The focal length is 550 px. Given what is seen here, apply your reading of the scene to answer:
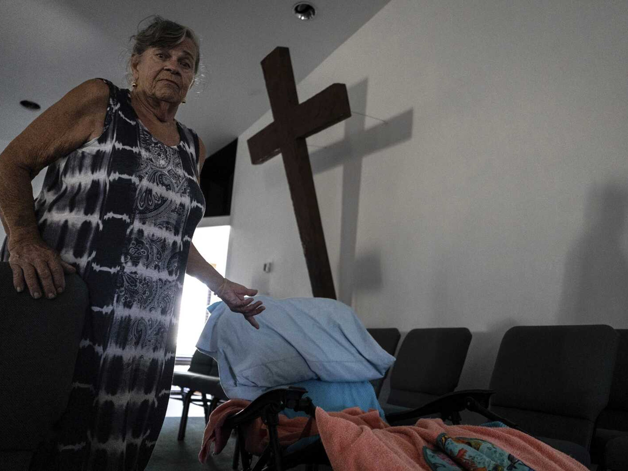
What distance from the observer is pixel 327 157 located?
15.4ft

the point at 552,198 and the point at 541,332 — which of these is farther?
the point at 552,198

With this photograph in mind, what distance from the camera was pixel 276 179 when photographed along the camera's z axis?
18.4ft

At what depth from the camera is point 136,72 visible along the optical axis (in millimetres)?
1395

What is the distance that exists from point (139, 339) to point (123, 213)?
256mm

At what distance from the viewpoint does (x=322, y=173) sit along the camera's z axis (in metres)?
4.76

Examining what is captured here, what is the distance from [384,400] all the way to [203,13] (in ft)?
10.6

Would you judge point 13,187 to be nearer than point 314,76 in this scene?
Yes

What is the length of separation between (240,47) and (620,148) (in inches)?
136

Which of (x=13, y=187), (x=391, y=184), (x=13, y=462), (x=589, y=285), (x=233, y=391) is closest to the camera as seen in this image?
(x=13, y=462)

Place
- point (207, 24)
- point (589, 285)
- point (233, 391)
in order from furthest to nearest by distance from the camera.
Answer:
point (207, 24)
point (589, 285)
point (233, 391)

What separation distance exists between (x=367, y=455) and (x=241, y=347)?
2.37 feet

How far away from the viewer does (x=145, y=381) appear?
1.12 metres

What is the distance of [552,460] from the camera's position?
4.05 ft

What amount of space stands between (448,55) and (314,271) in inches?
65.4

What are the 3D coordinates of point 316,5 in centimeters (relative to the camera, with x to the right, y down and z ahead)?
(2, -178, 426)

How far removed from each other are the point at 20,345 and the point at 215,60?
15.4ft

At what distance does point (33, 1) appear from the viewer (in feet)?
14.3

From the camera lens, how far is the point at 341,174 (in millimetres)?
4433

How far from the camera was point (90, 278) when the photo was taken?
41.8 inches

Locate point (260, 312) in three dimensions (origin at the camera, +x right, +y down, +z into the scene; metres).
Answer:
(-0.15, 0.21, 1.53)

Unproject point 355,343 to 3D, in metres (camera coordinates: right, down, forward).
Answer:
(0.13, 0.34, 1.71)
